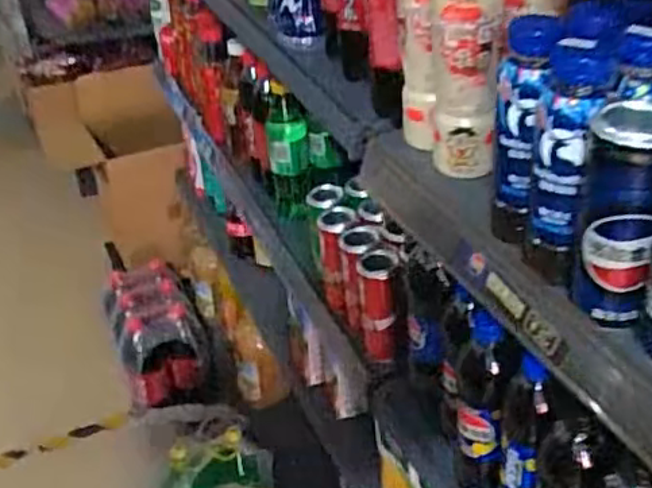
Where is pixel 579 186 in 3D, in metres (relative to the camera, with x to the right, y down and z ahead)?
(0.166, -0.038, 0.478)

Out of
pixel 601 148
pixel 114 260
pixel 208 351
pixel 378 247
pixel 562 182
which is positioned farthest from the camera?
pixel 114 260

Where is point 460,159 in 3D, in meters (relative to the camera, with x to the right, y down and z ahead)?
(0.120, -0.074, 0.661)

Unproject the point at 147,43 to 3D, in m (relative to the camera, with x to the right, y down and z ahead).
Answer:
(-0.533, -0.615, 2.471)

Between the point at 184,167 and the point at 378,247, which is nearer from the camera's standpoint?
the point at 378,247

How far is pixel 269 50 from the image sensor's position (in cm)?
99.6

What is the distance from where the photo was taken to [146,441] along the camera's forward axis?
6.072ft

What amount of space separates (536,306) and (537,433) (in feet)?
0.594

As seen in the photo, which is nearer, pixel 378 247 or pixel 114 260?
pixel 378 247

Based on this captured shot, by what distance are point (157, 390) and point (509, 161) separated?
150.4 centimetres

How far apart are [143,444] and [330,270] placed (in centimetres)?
102.2

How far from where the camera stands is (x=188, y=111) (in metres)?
1.641

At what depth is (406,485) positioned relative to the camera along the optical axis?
42.57 inches

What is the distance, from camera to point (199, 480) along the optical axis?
1502 mm

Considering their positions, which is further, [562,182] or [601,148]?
[562,182]

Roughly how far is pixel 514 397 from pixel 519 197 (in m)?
0.220

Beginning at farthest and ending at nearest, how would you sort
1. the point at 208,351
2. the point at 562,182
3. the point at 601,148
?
the point at 208,351 > the point at 562,182 > the point at 601,148

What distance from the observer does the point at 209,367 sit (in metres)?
1.825

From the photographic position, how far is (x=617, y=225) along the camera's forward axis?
44.5 cm

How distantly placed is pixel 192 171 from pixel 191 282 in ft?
0.922

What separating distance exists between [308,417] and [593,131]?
3.990ft

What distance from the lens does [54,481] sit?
191.0 cm

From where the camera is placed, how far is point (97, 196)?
213.6 cm
